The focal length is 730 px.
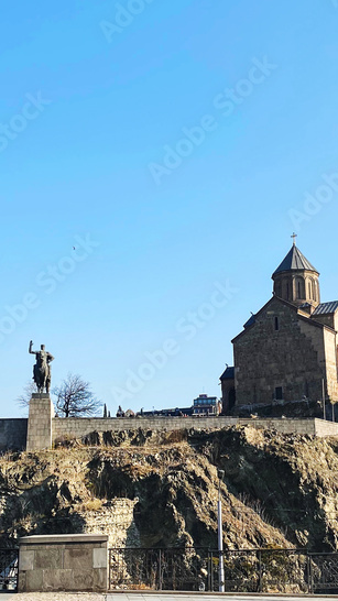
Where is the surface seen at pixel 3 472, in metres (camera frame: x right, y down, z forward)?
(-9.23, 9.74, 41.03)

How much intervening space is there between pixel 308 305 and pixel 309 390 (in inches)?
365

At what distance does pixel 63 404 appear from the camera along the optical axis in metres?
71.3

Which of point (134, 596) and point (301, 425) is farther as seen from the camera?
point (301, 425)

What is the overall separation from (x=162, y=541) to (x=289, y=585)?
7823mm

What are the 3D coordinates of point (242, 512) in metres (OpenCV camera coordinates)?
(4.35, 12.58, 42.27)

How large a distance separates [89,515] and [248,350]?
25418 mm

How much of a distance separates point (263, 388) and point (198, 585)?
26044 millimetres

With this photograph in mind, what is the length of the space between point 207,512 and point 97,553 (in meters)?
25.8

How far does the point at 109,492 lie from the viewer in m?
41.2

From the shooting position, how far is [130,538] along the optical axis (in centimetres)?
3983

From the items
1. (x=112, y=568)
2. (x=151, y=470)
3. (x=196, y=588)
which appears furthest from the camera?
(x=151, y=470)

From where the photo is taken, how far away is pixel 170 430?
46.5 m

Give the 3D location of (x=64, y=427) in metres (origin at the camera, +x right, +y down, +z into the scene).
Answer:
(-6.34, 7.82, 44.49)

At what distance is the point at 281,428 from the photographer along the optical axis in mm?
47618

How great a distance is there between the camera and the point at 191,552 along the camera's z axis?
3768 centimetres

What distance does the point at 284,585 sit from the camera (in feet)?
112

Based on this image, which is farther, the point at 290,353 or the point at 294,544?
the point at 290,353

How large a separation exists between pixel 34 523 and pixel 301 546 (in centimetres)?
1539

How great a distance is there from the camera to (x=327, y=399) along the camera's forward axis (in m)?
54.7

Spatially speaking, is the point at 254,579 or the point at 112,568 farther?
the point at 254,579

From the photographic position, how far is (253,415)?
53242 millimetres

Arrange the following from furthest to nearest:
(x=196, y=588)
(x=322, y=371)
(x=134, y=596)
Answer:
(x=322, y=371) > (x=196, y=588) > (x=134, y=596)
